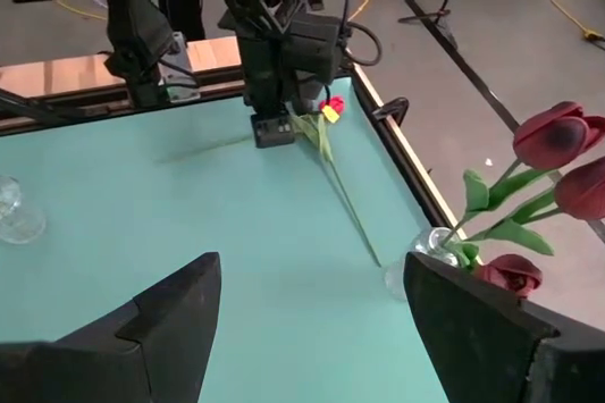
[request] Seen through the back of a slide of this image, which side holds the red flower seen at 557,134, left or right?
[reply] left
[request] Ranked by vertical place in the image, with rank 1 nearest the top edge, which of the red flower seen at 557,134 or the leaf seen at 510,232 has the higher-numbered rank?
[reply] the leaf
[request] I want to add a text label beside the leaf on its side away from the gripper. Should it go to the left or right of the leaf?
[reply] right
